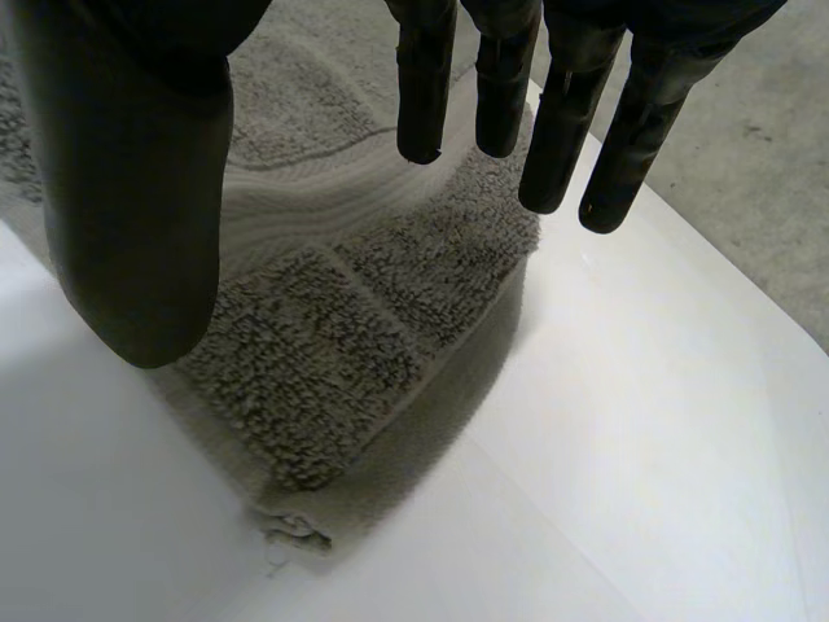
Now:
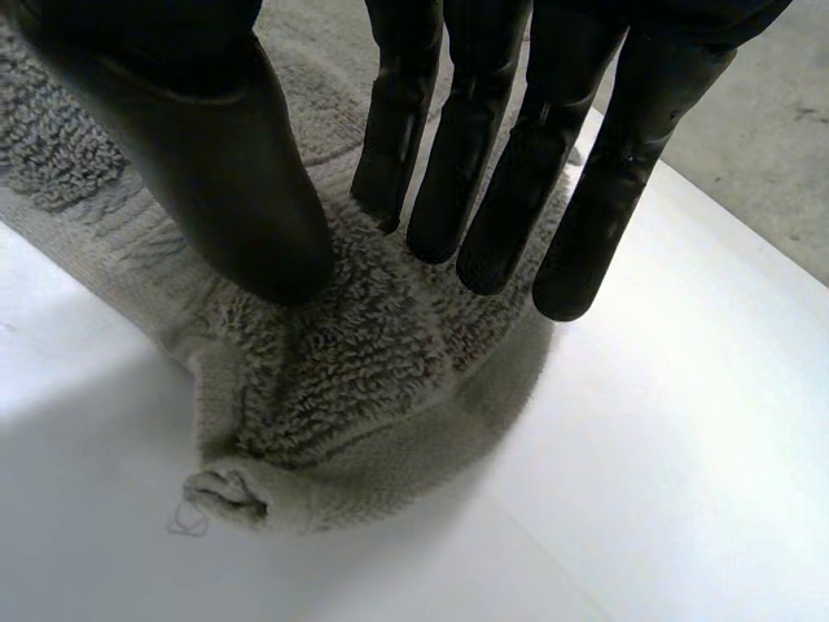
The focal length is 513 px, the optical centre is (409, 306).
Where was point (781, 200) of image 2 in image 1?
[727, 208]
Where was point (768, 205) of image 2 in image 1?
[715, 212]
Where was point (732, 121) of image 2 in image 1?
[688, 132]
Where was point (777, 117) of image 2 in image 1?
[728, 132]
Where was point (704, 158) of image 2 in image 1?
[661, 165]
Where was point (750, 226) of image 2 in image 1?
[698, 230]
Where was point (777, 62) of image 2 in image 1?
[730, 82]
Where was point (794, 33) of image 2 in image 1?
[746, 56]
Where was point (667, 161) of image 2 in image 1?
hidden
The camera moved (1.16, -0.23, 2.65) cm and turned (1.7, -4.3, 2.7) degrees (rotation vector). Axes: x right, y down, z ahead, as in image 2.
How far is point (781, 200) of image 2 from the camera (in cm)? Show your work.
Same point in image 1: (727, 208)
Lens distortion: small
Corrected for the turn = (727, 208) rotated by (-1.7, 4.3, -2.7) degrees = (776, 203)
Disparity in x = 776 − 781 = -5 px, too small to triangulate
Depth by eye ≈ 51.7 cm
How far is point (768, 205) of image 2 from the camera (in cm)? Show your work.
Same point in image 1: (715, 212)
Lens distortion: small
Corrected for the turn = (715, 212) rotated by (-1.7, 4.3, -2.7) degrees = (763, 208)
Disparity in x = 763 − 768 = -5 px, too small to triangulate
Depth by eye ≈ 52.4 cm
